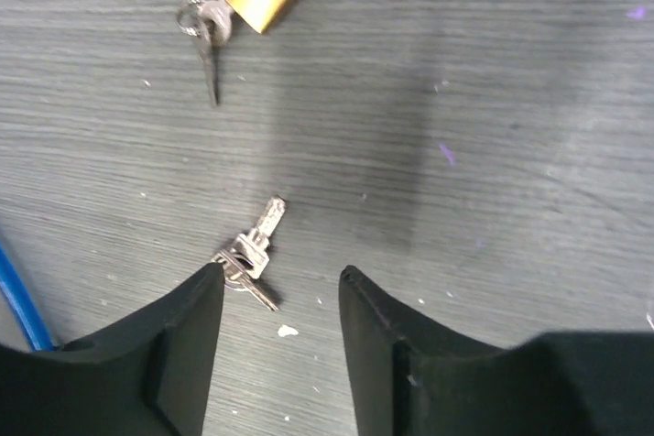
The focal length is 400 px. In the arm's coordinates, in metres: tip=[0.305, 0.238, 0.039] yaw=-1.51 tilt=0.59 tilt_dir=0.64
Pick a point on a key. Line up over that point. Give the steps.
Key: pixel (256, 252)
Going straight down, the gripper lands at: (300, 243)
Offset right in the picture ≈ -0.020 m
Offset up in the picture ≈ -0.007 m
Picture right, in the arm's axes = (cos(yaw), sin(yaw)) = (cos(-1.51), sin(-1.51)) = (0.061, -0.998)
Picture up, in the arm's axes = (-sin(yaw), cos(yaw)) = (0.998, 0.061)
Move = offset right × picture right + offset up × picture up = -0.020 × (0.061, -0.998) + (-0.007) × (0.998, 0.061) = (-0.008, 0.020) m
Goal = tip + move = (0.305, 0.238) + (-0.008, 0.020) = (0.297, 0.258) m
Distance to move = √((-0.008)² + 0.020²) = 0.022 m
Lined up already (within 0.02 m)? 0.022 ≥ 0.02, so no
